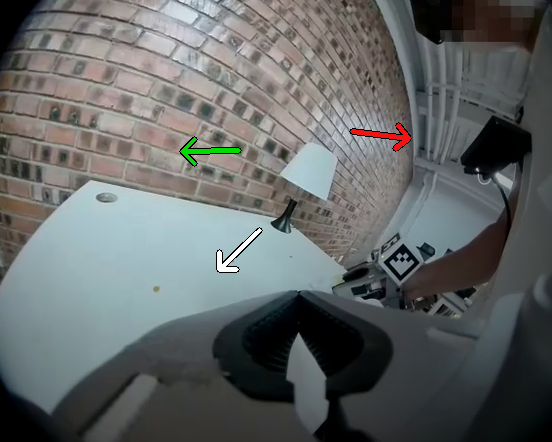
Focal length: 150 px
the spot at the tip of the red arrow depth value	51.8 inches
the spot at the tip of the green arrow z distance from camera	15.6 inches
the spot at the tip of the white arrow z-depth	10.8 inches
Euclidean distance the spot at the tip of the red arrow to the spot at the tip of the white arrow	94.7 inches
